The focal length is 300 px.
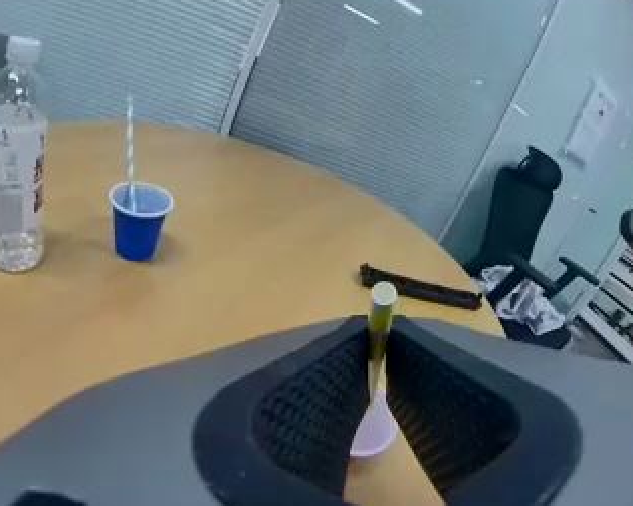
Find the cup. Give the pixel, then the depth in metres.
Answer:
(370,432), 0.232 metres

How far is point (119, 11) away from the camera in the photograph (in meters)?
0.728

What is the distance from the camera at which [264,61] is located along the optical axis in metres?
0.887

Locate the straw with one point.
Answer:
(131, 157)

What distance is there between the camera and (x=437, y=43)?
2.904 ft

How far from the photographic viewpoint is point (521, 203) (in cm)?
122.1

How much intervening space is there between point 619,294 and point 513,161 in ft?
7.089

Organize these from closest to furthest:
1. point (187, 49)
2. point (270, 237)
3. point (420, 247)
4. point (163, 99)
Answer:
point (270, 237)
point (420, 247)
point (187, 49)
point (163, 99)

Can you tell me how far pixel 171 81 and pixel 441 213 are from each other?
1.253 metres

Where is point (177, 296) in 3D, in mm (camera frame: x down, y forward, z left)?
(54, 360, 161)

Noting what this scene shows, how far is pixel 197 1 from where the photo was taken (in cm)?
74.5

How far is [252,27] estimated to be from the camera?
2.670ft

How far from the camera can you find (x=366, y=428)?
0.236 m

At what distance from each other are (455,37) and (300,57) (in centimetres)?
61.3

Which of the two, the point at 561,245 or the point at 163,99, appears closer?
the point at 163,99

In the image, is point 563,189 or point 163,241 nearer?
point 163,241

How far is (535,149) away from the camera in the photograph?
112.3 cm

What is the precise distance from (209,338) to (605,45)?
205.6 centimetres

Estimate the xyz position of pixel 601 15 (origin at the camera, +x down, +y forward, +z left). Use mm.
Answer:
(-1131, 795, -1444)
